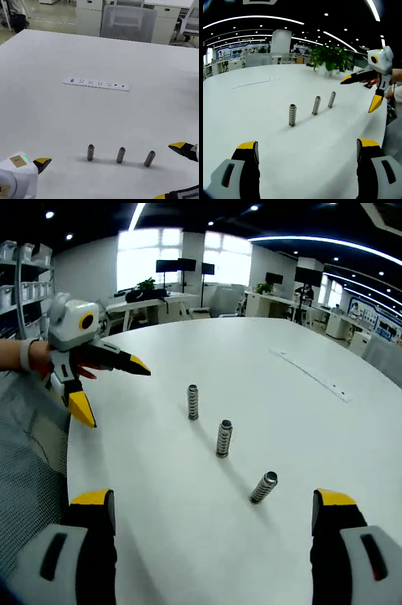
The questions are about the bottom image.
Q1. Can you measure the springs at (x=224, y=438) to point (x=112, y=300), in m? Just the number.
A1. 3.223

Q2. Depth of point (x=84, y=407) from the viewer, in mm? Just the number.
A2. 172

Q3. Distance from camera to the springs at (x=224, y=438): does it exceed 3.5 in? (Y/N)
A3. Y

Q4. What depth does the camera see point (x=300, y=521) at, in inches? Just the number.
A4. 5.9

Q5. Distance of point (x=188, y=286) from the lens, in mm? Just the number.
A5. 3892

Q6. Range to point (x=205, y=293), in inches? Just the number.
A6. 162.3

